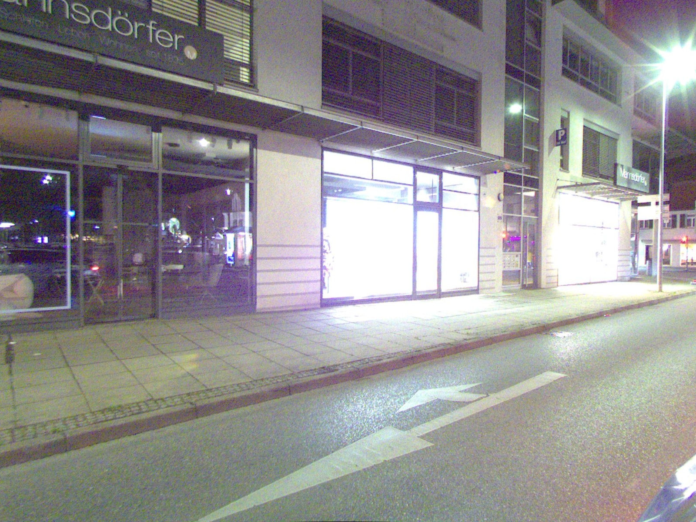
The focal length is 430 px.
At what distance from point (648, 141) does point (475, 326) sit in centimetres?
2098

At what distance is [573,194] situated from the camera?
62.8 feet

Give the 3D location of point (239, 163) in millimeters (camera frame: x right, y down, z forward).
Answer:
(-2916, -2512, 11478)

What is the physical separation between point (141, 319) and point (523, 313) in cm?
772

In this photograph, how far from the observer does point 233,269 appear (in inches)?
407

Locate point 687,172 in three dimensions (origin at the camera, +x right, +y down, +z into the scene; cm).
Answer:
(3539, -896, 4536)

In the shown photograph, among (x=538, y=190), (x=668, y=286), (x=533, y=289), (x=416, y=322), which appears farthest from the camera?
(x=668, y=286)

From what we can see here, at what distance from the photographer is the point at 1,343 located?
562cm

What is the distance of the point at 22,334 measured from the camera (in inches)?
242

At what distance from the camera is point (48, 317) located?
6521 millimetres

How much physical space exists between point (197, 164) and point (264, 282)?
3355 millimetres

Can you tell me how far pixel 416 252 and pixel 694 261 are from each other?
152ft

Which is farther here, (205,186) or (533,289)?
(533,289)

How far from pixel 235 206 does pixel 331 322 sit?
5086 millimetres

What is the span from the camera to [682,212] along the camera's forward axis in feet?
146

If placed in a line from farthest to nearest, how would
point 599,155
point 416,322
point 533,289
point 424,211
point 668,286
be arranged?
point 599,155, point 668,286, point 533,289, point 424,211, point 416,322

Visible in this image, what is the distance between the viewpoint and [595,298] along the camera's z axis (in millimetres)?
12802

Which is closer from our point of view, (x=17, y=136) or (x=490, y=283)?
(x=17, y=136)

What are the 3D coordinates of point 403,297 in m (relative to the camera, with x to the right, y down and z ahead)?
(1.46, 0.92, 11.35)

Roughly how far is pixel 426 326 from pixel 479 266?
629 centimetres

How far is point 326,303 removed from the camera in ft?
32.1

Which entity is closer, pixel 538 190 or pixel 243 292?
pixel 243 292

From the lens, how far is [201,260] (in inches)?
438
